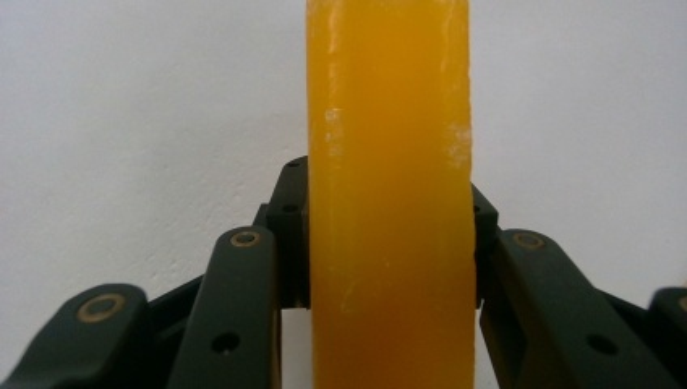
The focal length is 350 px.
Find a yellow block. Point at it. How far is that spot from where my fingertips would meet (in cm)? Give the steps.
Where the fingertips would meet: at (359, 179), depth ≈ 10.8 cm
Yellow block: at (392, 222), depth ≈ 7.2 cm
Ahead = object depth − fingertip depth = 7.2 − 10.8 = -3.6 cm
Right of the fingertips ≈ 0.5 cm
Down from the fingertips ≈ 1.0 cm
Straight-line distance = √(ahead² + right² + down²) = √((-3.6)² + 0.5² + 1.0²) = 3.8 cm
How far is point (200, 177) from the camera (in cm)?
14.5
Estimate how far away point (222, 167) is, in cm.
14.6
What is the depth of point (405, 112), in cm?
7.1
